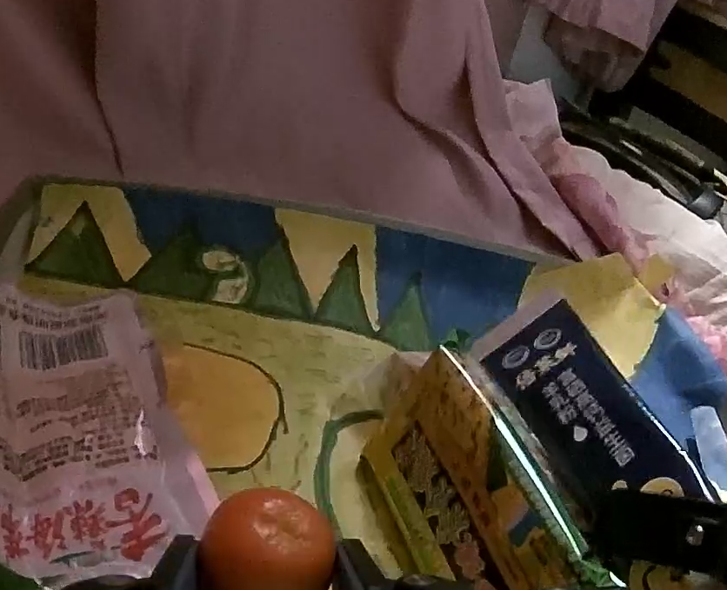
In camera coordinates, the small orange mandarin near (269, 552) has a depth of 0.126 m.
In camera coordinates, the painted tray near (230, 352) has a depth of 0.263 m.
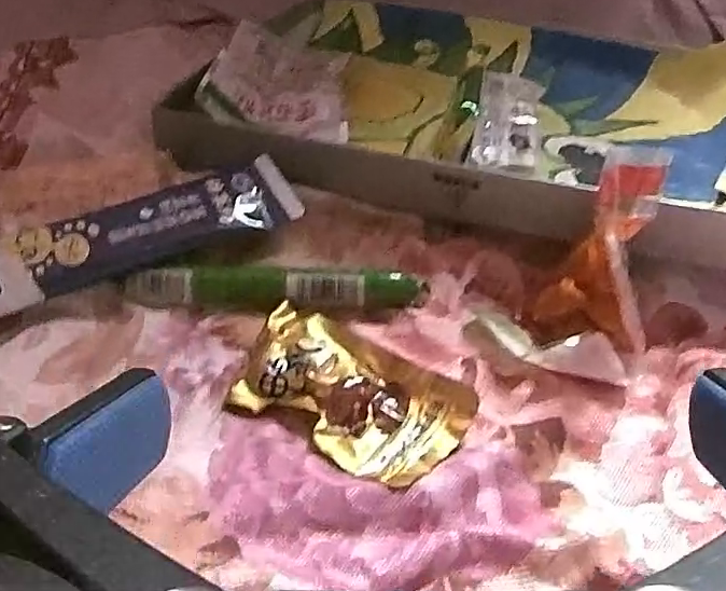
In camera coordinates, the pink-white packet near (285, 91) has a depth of 0.505 m.
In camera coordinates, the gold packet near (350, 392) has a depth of 0.336 m.
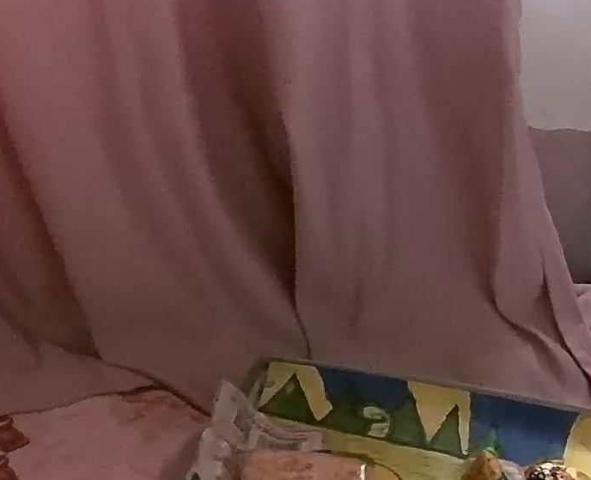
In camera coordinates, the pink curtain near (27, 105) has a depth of 0.443 m.
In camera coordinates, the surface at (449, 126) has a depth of 0.647 m.
